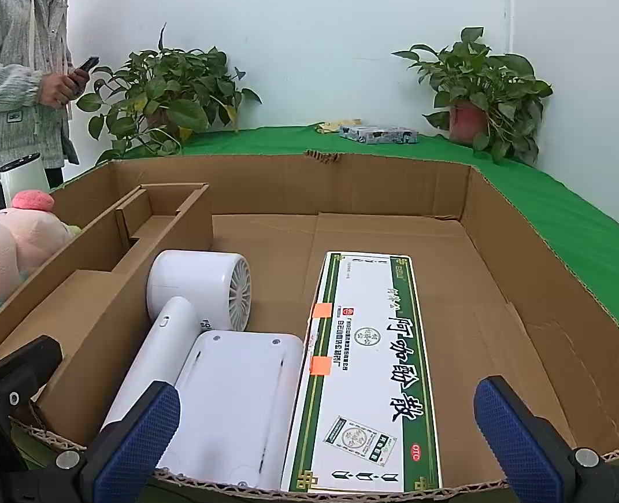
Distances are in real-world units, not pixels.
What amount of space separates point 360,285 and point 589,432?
16.5 cm

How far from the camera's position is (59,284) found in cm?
20.6

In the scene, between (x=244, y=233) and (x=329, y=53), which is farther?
(x=329, y=53)

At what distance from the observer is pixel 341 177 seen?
389 millimetres

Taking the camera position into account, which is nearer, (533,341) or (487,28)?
(533,341)

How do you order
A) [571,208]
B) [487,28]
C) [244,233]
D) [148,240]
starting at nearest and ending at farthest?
1. [148,240]
2. [244,233]
3. [571,208]
4. [487,28]

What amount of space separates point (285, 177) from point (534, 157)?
786 millimetres

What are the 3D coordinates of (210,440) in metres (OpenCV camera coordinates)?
(-0.044, 0.081, 0.134)

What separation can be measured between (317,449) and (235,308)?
113 millimetres

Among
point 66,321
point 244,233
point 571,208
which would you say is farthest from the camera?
point 571,208

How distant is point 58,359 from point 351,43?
3.757ft

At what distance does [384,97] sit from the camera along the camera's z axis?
3.487 ft

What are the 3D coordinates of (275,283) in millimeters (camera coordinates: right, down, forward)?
(-27, 26, 289)

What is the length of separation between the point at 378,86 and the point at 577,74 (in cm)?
62.3

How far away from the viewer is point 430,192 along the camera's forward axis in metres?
0.383

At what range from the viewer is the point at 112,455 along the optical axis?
0.063 metres

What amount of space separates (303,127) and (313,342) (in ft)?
3.330

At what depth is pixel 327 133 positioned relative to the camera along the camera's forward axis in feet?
3.258

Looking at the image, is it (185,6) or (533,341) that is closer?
(533,341)

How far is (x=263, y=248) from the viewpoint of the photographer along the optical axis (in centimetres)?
34.2

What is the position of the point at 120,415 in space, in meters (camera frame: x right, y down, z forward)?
(-0.087, 0.072, 0.132)

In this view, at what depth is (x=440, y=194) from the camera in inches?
15.07

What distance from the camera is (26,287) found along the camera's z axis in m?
0.173
